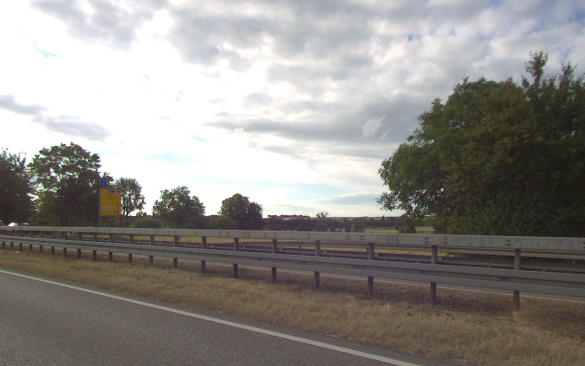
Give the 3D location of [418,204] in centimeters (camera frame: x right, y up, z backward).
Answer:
(770, -134, -2664)

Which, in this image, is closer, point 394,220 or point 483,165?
point 483,165

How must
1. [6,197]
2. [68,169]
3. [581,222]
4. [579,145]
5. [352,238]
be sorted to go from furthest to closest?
[6,197] > [68,169] > [581,222] > [579,145] > [352,238]

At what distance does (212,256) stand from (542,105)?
1501 cm

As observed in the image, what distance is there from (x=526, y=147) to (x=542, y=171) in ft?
3.84

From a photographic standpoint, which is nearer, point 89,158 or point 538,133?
point 538,133

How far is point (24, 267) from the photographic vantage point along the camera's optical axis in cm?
1314

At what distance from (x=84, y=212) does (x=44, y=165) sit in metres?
9.27

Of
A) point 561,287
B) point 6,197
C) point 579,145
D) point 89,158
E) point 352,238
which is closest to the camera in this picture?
point 561,287

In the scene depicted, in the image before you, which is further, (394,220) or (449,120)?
(394,220)

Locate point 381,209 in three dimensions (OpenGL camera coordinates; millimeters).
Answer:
(5609, -1638, -27299)

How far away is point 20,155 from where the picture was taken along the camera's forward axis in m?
62.3

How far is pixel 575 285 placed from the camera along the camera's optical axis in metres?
6.14

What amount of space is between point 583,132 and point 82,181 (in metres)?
43.2

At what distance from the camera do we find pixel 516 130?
17.0 metres

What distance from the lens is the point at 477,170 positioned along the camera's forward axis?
19.8 m

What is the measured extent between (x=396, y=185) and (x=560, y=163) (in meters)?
9.51

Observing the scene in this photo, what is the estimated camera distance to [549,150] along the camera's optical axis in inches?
689

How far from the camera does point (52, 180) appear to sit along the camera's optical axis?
163 feet

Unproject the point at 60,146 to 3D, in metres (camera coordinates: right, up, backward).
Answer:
(-26.30, 4.00, -48.35)

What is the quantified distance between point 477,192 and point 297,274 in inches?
463

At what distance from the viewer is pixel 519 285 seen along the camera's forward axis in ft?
21.3

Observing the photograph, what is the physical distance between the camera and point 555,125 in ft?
55.6
